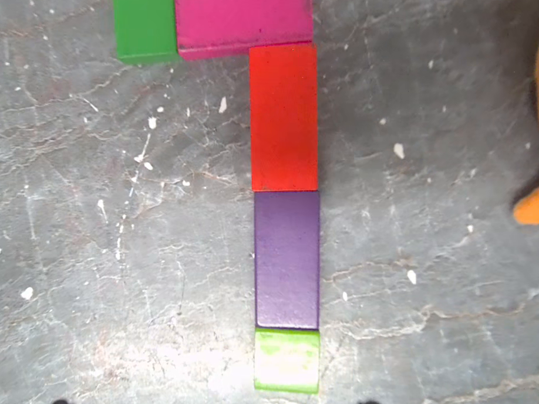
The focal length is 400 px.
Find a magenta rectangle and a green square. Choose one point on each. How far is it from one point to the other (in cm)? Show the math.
Magenta rectangle: pixel (242, 12), depth ≈ 17.4 cm
Green square: pixel (144, 20), depth ≈ 18.0 cm
Difference in the image plane ≈ 4.4 cm
Depth difference = 18.0 - 17.4 = 0.6 cm
Distance = √(difference in the image plane² + depth difference²) = √(4.4² + 0.6²) = 4.4 cm
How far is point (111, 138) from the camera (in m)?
0.203
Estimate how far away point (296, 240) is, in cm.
18.0
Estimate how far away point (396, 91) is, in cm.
18.2
